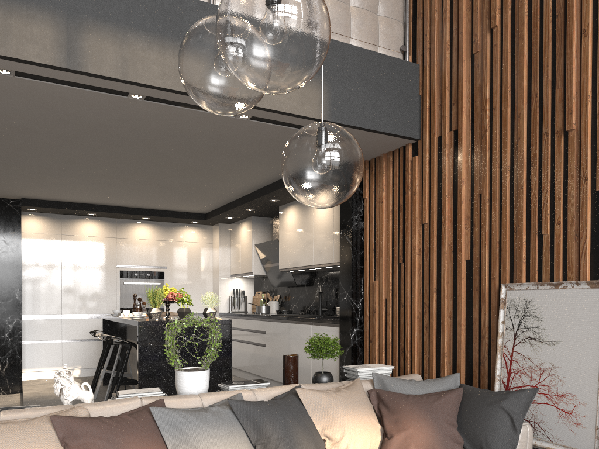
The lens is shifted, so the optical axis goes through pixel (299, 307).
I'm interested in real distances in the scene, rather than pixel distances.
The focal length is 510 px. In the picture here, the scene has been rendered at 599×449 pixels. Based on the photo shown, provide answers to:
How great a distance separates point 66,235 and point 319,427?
5.76 m

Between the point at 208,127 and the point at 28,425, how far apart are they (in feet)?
8.27

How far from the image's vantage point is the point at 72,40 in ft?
9.51

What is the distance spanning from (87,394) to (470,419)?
2195 mm

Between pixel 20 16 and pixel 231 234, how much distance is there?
17.4ft

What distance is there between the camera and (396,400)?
3.10 m

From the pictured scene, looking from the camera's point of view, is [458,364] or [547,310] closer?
[547,310]

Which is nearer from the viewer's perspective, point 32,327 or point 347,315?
point 347,315

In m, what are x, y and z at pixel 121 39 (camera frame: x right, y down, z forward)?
(-1.05, -1.59, 3.03)

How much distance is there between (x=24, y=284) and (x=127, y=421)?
215 inches

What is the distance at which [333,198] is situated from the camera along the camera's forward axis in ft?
4.64

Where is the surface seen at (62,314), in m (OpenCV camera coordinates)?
(-3.33, 0.10, 7.20)

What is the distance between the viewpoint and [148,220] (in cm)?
770

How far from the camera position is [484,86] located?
11.7 ft

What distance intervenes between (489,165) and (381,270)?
134cm

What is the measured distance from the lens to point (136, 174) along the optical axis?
532 cm

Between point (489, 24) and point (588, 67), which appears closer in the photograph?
point (588, 67)

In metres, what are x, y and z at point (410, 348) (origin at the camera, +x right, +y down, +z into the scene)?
(0.93, 0.34, 4.28)

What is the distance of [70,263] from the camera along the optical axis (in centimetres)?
724

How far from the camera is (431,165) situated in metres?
4.02

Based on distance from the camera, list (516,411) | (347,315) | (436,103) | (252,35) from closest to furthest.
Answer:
1. (252,35)
2. (516,411)
3. (436,103)
4. (347,315)

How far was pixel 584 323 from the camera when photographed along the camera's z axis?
2.91 m

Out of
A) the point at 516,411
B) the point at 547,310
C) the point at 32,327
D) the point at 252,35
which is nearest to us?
the point at 252,35
